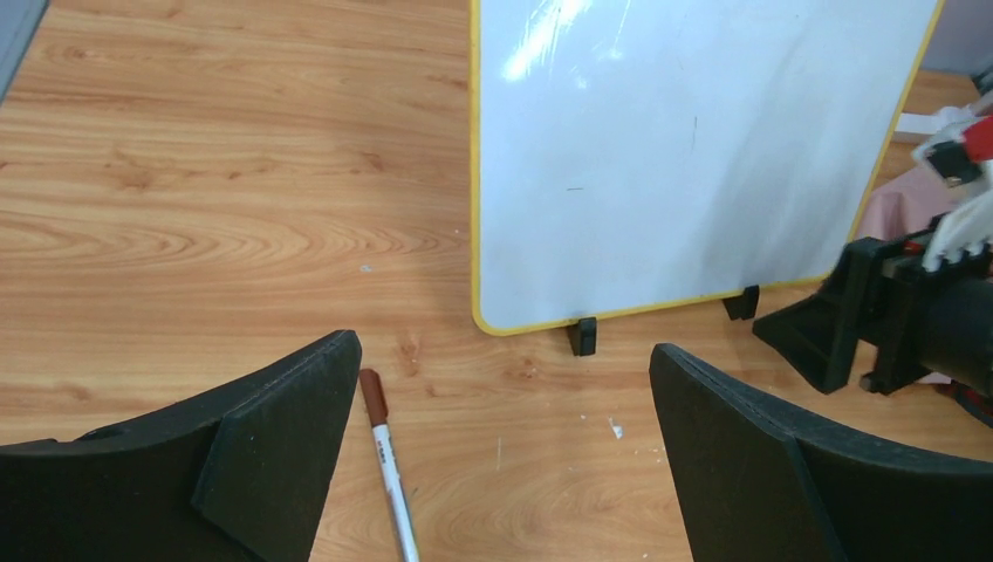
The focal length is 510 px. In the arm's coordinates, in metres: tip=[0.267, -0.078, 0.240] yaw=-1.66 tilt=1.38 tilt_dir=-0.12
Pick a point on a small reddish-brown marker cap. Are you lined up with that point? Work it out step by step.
Small reddish-brown marker cap: at (370, 383)
Going straight down, the gripper lands at: (439, 470)
Gap right in the picture ≈ -0.054 m
Gap up in the picture ≈ 0.053 m
Picture right, in the arm's axes = (cos(yaw), sin(yaw)) = (cos(-1.66), sin(-1.66)) = (-0.089, -0.996)
Picture up, in the arm's axes = (-sin(yaw), cos(yaw)) = (0.996, -0.089)
Move = gap right × picture right + gap up × picture up = -0.054 × (-0.089, -0.996) + 0.053 × (0.996, -0.089) = (0.058, 0.049) m
New position = tip + move = (0.267, -0.078) + (0.058, 0.049) = (0.325, -0.029) m
Length of the move = √(0.058² + 0.049²) = 0.076 m
Lined up (within 0.02 m)? 0.076 ≥ 0.02, so no
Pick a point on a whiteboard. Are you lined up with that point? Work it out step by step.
Whiteboard: at (684, 117)
Going straight down, the gripper lands at: (439, 470)
Gap right in the picture ≈ 0.131 m
Gap up in the picture ≈ 0.206 m
Picture right, in the arm's axes = (cos(yaw), sin(yaw)) = (cos(-1.66), sin(-1.66)) = (-0.089, -0.996)
Picture up, in the arm's axes = (-sin(yaw), cos(yaw)) = (0.996, -0.089)
Move = gap right × picture right + gap up × picture up = 0.131 × (-0.089, -0.996) + 0.206 × (0.996, -0.089) = (0.194, -0.149) m
New position = tip + move = (0.267, -0.078) + (0.194, -0.149) = (0.461, -0.227) m
Length of the move = √(0.194² + (-0.149)²) = 0.245 m
Lined up (within 0.02 m)? 0.245 ≥ 0.02, so no
